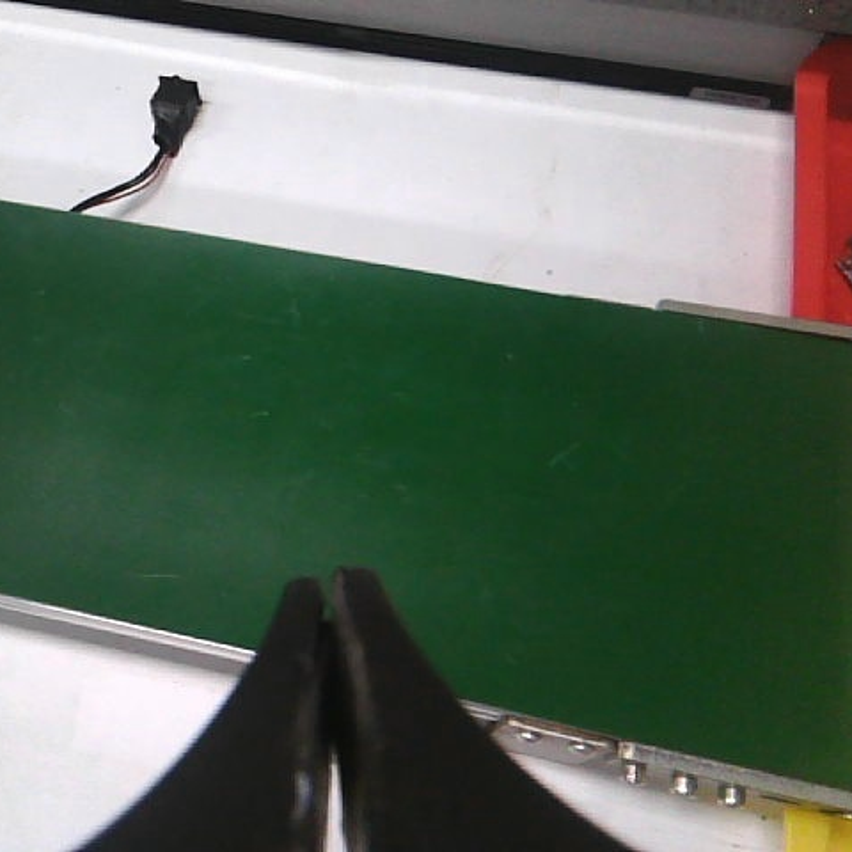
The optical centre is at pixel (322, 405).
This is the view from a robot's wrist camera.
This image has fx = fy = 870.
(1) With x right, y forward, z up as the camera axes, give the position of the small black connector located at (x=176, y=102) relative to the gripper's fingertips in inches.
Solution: (-3.0, 12.7, 7.2)
